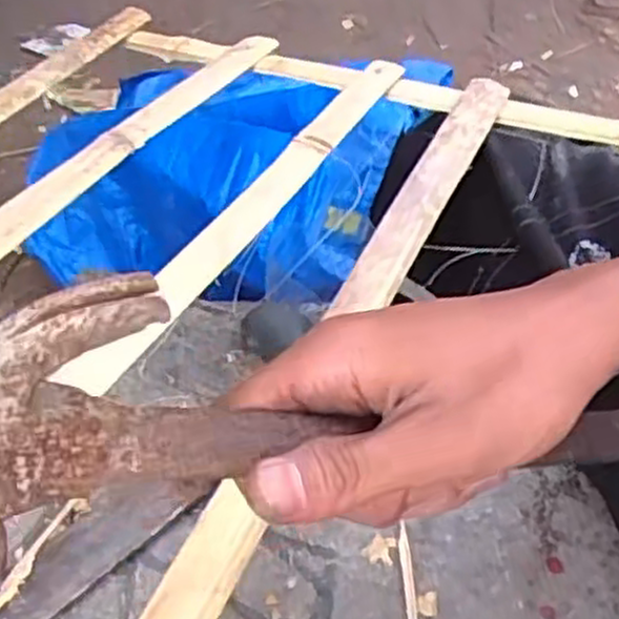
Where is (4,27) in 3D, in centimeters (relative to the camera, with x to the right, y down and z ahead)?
(-47.8, -44.2, 128.3)

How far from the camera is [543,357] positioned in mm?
262

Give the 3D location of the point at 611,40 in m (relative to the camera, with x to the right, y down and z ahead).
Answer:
(0.462, -0.413, 1.271)

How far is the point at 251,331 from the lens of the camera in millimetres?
535

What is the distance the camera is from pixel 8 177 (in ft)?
3.471

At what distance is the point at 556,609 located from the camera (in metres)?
0.442

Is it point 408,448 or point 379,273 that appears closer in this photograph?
point 408,448

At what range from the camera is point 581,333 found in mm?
271

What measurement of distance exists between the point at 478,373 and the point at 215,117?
514 millimetres

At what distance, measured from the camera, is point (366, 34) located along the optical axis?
1300mm

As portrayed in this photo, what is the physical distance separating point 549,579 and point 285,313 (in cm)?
21.7

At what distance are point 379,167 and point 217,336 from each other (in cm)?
20.5

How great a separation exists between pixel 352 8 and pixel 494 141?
2.841 ft

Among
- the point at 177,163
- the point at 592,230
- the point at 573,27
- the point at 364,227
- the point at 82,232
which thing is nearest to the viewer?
the point at 592,230

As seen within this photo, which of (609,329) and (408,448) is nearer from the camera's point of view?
(408,448)

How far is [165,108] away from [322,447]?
0.399m

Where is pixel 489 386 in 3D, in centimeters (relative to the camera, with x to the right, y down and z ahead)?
(5.4, 2.3, 25.3)

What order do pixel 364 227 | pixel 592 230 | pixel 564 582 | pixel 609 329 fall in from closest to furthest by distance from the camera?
pixel 609 329, pixel 564 582, pixel 592 230, pixel 364 227

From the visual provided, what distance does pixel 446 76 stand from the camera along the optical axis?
0.992 m

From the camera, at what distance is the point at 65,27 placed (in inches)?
48.53

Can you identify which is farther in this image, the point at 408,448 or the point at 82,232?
the point at 82,232

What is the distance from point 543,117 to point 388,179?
0.142 meters

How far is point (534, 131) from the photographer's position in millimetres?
557
